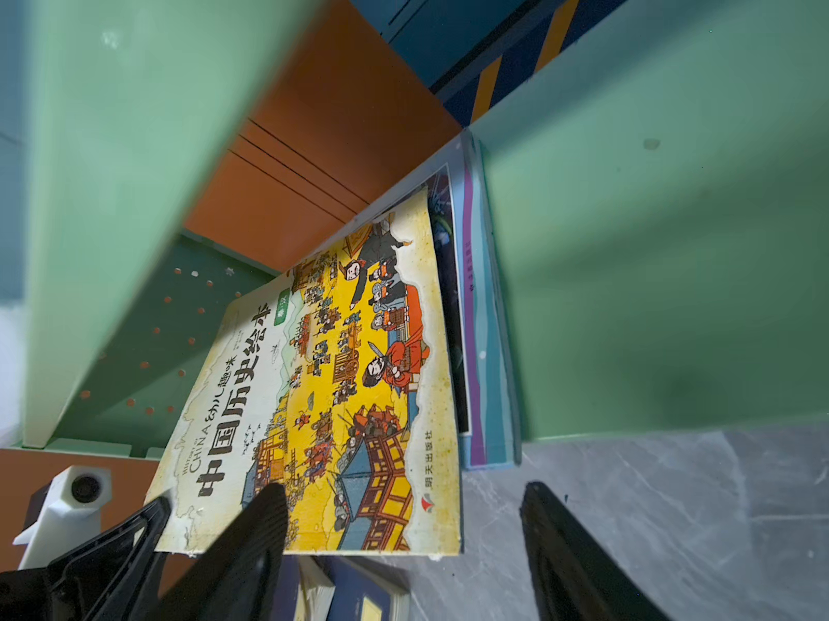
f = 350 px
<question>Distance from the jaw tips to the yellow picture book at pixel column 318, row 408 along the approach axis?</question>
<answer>Roughly 9.8 centimetres ahead of the tips.</answer>
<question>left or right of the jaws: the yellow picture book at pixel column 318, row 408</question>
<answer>For the yellow picture book at pixel column 318, row 408, it's left.</answer>
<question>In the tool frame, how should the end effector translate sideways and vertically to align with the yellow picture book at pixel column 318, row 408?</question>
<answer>The in-plane displacement from the gripper axis to the yellow picture book at pixel column 318, row 408 amounts to 5.2 centimetres to the left and 5.8 centimetres down.</answer>
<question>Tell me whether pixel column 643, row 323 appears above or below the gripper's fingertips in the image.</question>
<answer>Pixel column 643, row 323 appears above the gripper's fingertips in the image.</answer>
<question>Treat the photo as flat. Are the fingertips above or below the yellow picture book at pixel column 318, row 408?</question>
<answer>In the photo, the fingertips are below the yellow picture book at pixel column 318, row 408.</answer>
